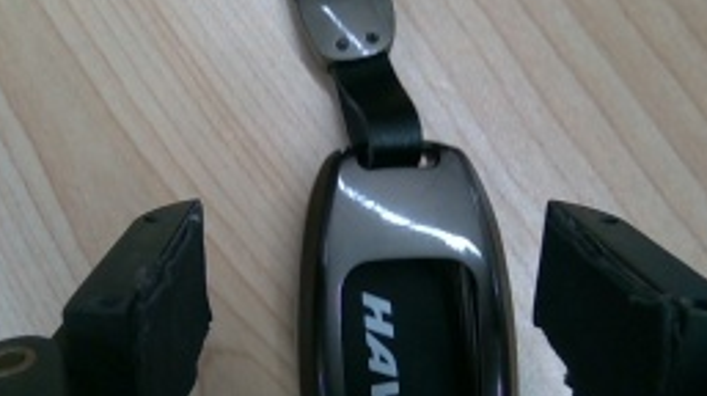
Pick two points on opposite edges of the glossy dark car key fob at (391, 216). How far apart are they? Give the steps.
Physical span: about 3.5 cm
Endpoints: (309, 222), (490, 210)
Apparent span = sqrt((490 - 309)^2 + (222 - 210)^2) = 181 px
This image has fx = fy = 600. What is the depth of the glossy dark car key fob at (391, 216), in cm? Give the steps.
Depth = focal length * physical span / apparent span = 600 * 3.5 / 181 = 11.6 cm
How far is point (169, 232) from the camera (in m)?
0.083
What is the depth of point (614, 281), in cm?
7.5
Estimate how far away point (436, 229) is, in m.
0.114
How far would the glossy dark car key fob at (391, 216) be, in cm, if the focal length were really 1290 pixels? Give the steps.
Depth = focal length * physical span / apparent span = 1290 * 3.5 / 181 = 24.9 cm
